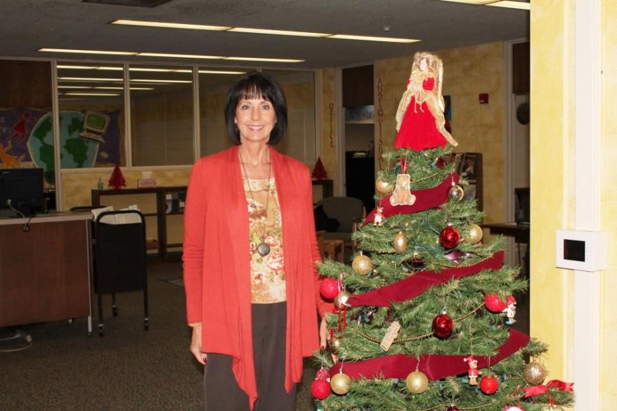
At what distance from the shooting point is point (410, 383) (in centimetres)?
221

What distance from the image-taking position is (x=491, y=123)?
867cm

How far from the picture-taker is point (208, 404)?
2.50 meters

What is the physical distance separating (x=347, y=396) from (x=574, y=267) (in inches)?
35.9

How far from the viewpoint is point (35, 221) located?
224 inches

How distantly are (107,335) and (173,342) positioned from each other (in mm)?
628

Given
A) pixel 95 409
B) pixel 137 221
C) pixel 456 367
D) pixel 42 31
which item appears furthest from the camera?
pixel 42 31

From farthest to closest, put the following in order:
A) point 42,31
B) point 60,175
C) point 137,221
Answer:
point 60,175 > point 42,31 > point 137,221

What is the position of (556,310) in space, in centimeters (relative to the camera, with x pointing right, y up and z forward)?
(90, -38, 268)

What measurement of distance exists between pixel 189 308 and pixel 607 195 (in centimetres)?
148

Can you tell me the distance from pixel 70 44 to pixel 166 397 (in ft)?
16.6

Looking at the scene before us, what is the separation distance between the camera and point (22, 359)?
17.5ft

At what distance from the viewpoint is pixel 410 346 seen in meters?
2.30

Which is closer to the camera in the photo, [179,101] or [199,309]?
[199,309]

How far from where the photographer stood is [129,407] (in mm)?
4277

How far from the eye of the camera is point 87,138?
9.91m

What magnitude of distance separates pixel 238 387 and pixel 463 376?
2.47ft

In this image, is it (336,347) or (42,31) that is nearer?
(336,347)

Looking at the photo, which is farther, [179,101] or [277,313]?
[179,101]

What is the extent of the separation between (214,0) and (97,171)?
4654 millimetres

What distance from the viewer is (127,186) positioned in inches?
395

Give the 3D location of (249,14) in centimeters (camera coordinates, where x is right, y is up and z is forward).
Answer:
(-52, 169, 654)

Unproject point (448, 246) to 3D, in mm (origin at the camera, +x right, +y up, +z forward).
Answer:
(427, -127, 2260)
